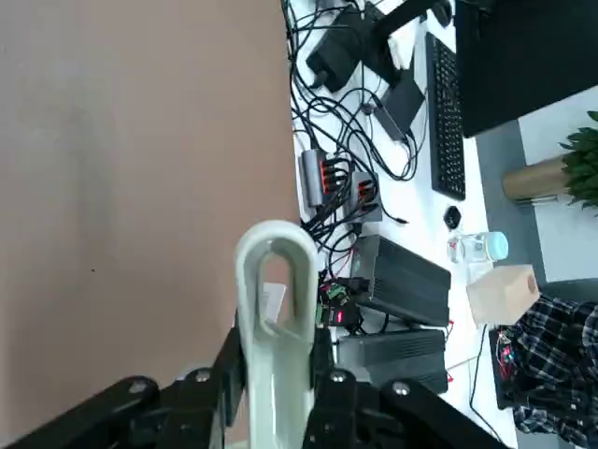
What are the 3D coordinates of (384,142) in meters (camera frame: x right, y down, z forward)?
(0.179, -0.186, 0.773)

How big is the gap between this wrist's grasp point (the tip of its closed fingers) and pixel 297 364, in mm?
16

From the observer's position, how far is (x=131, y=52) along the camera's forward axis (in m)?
0.456

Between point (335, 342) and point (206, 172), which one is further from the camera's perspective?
point (335, 342)

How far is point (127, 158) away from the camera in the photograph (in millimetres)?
435

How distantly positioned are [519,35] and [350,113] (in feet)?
1.014

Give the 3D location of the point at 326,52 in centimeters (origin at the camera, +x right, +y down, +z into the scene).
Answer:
(4.7, -32.1, 65.5)

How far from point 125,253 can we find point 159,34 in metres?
0.298

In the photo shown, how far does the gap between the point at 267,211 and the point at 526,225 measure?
3051mm

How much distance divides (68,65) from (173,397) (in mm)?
448

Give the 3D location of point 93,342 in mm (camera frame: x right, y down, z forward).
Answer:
(-221, 121, 384)

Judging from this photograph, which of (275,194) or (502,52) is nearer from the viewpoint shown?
(275,194)

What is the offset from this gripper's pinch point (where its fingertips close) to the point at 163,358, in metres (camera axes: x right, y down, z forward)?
(-0.154, 0.102, 0.270)

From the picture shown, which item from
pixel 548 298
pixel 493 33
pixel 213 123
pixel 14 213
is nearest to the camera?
pixel 14 213

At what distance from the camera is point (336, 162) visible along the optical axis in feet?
2.058

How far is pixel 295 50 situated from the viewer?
2.079 ft

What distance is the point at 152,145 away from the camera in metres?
0.456

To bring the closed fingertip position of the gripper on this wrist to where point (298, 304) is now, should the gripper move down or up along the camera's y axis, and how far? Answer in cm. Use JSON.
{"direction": "up", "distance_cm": 2.3}

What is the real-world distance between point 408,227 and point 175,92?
53.1 cm

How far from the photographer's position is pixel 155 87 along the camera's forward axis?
470 millimetres

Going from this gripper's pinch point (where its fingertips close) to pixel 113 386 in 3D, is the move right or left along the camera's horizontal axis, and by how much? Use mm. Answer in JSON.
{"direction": "left", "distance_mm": 46}

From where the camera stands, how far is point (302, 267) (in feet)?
0.420

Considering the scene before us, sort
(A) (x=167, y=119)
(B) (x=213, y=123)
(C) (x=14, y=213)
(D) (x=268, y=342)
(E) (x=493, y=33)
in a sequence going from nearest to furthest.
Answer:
(D) (x=268, y=342), (C) (x=14, y=213), (A) (x=167, y=119), (B) (x=213, y=123), (E) (x=493, y=33)

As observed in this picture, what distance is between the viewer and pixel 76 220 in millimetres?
391

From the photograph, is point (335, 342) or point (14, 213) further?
point (335, 342)

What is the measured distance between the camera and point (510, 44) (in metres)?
0.623

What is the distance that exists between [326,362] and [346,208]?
1.618 ft
